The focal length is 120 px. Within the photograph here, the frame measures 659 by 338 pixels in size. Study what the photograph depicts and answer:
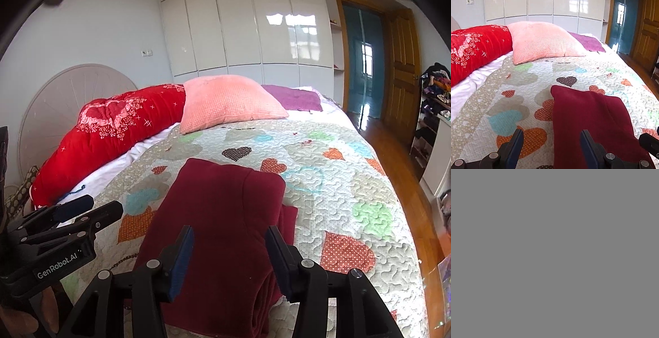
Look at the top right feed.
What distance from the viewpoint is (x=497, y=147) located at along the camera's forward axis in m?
0.219

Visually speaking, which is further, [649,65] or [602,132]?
[649,65]

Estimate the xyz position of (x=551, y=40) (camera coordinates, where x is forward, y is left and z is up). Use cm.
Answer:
(60.5, 1.5, 22.3)

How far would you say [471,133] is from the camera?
236mm

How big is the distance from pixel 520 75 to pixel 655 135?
0.525m

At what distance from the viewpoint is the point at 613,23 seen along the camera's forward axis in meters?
2.642

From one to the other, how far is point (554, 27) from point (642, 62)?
2.611 meters

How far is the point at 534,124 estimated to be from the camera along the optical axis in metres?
0.284

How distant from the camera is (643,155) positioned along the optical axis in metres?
0.149

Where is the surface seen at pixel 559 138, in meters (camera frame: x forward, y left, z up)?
(0.198, -0.009, -0.091)

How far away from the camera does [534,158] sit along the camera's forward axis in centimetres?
20.6

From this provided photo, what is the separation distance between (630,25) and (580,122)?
350.1 centimetres

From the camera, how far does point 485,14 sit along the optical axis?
5.960ft

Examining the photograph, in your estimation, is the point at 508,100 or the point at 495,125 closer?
the point at 495,125

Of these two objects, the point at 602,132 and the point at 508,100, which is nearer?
the point at 602,132

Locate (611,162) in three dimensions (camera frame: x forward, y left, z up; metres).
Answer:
(0.063, -0.038, -0.049)

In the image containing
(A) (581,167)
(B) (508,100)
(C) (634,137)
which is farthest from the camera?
(B) (508,100)

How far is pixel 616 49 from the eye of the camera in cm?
300.3

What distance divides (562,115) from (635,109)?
27.7 centimetres

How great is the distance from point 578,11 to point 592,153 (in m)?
2.209

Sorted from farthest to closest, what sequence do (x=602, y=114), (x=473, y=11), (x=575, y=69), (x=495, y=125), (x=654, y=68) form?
(x=654, y=68) > (x=473, y=11) > (x=575, y=69) > (x=495, y=125) > (x=602, y=114)

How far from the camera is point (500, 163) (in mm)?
64

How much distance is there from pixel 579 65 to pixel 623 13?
3065mm
